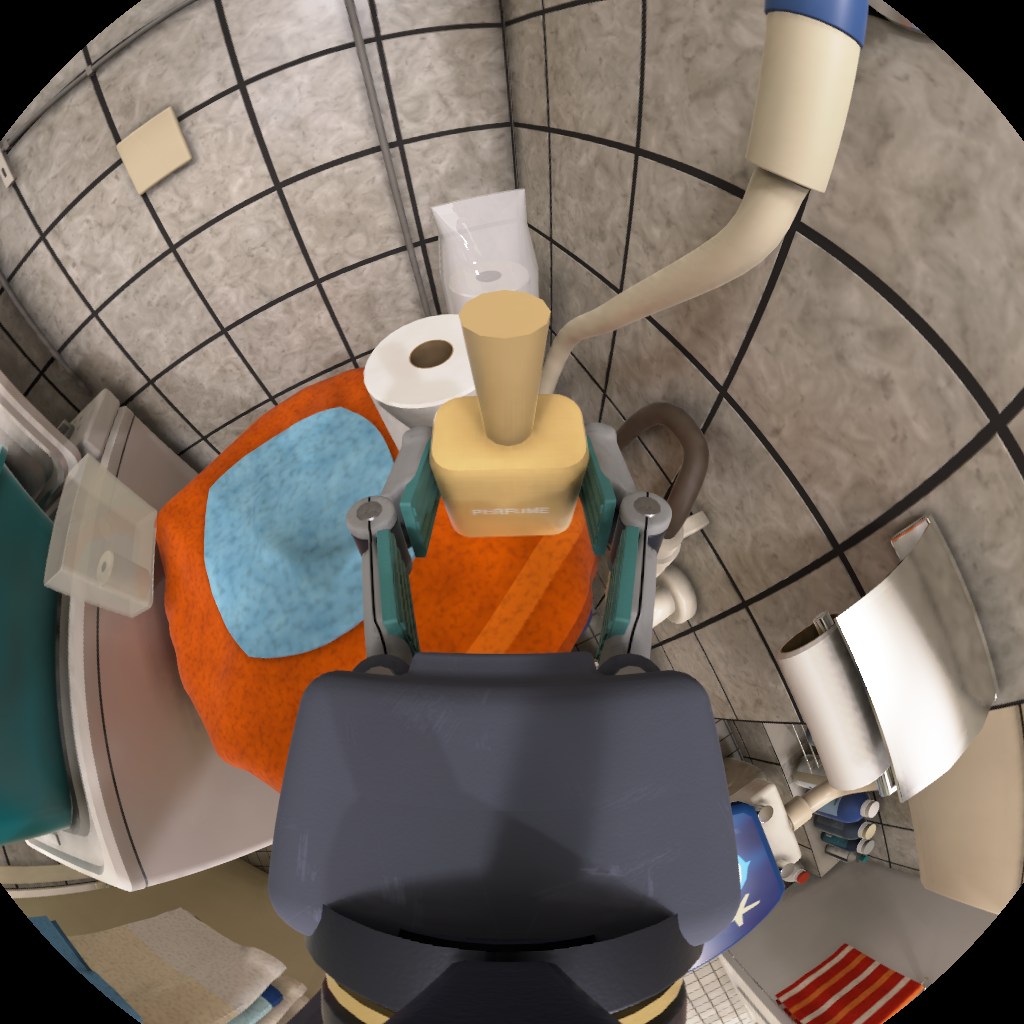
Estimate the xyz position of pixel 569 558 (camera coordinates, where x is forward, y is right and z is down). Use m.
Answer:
(0.311, 0.047, 0.038)

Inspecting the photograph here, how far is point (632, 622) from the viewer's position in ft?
0.259

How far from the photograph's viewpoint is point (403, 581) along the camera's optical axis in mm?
98

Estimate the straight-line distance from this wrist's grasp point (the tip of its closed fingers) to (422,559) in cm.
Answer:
20.5

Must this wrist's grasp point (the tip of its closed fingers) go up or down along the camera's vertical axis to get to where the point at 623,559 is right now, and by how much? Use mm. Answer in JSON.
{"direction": "down", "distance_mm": 27}

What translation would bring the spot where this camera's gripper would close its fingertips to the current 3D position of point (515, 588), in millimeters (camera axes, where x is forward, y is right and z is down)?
(166, 4, 76)

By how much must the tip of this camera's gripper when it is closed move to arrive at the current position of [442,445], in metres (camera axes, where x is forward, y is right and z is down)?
(-0.017, -0.021, -0.006)

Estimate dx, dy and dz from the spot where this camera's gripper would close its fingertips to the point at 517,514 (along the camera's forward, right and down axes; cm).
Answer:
(0.5, 0.3, 1.6)

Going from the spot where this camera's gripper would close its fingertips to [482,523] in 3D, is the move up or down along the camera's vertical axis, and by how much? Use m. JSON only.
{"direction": "down", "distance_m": 0.019}

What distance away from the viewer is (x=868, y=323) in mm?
119

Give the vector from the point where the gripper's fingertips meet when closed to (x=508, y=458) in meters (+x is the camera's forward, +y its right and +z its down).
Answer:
(-0.020, 0.000, -0.001)

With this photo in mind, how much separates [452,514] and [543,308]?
0.275ft

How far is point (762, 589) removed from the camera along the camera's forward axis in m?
0.299

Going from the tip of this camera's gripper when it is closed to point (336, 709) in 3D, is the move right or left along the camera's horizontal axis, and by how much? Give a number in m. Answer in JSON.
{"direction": "left", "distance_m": 0.026}

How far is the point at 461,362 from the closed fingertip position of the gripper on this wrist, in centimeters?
18.2

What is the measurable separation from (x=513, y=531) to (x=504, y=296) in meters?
0.093

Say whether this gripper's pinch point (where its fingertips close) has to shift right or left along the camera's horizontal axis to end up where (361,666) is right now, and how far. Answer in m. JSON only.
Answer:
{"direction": "left", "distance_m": 0.029}

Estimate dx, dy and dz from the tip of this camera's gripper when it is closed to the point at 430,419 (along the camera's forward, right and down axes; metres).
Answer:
(0.142, -0.061, -0.055)

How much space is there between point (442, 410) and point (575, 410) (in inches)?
1.79

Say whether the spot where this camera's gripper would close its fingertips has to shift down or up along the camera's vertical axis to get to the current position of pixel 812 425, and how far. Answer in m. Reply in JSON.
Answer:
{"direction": "up", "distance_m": 0.041}
